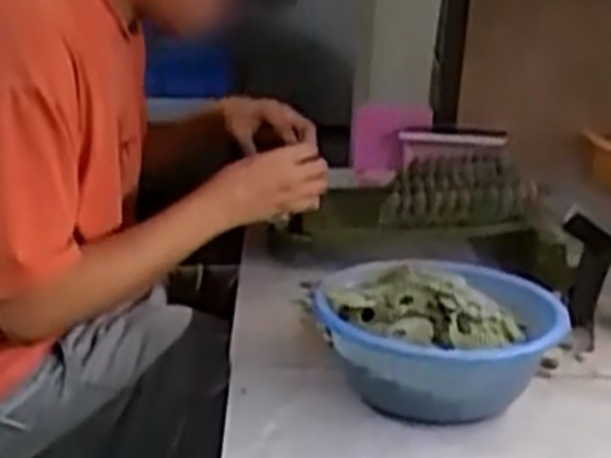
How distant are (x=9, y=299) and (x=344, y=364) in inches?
15.65

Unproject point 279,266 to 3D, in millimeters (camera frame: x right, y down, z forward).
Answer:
(-32, 47, 1257)

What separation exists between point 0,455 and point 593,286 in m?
0.713

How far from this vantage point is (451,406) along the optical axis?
2.912 feet

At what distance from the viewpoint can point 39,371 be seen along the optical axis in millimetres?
1138

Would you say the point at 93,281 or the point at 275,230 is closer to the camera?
the point at 93,281

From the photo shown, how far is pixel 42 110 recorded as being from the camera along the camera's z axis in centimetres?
107.9

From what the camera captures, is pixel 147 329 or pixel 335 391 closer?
pixel 335 391

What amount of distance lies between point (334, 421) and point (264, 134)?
22.09 inches

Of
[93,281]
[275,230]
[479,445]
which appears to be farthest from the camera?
[275,230]

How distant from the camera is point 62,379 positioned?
3.731 feet

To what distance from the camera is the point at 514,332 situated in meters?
0.956

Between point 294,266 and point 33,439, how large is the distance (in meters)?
0.377

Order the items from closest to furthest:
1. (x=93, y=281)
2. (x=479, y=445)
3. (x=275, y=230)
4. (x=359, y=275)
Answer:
(x=479, y=445) < (x=359, y=275) < (x=93, y=281) < (x=275, y=230)

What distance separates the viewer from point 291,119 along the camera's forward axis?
4.563 feet

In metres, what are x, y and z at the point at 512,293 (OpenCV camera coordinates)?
(0.201, 0.064, 1.000)

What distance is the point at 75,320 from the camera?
3.722ft

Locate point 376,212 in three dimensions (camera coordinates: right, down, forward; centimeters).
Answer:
(8.2, -1.8, 121.0)

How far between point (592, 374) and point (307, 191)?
0.392 metres

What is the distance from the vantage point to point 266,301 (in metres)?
1.173

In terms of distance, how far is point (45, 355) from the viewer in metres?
1.130

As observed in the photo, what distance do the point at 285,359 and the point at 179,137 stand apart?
1.834ft
